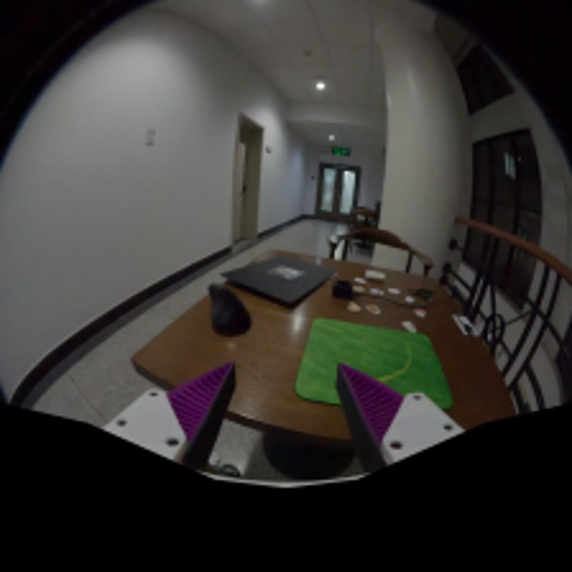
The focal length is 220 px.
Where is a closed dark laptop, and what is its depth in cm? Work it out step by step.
Location: (277, 279)
Edge pixels: (228, 280), (325, 280)
Apparent size = 325 - 228 = 97 px
Actual size: about 26.3 cm
Distance from the camera = focal length * actual size / apparent size = 220 * 26.3 / 97 = 59.6 cm
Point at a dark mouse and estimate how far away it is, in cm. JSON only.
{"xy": [228, 310], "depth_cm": 38.2}
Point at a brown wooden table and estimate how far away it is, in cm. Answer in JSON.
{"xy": [256, 353], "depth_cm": 34.6}
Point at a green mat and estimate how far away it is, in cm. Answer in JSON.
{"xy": [376, 361], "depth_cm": 34.1}
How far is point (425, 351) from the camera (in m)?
0.361
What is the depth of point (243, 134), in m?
2.878
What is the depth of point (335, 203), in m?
6.440
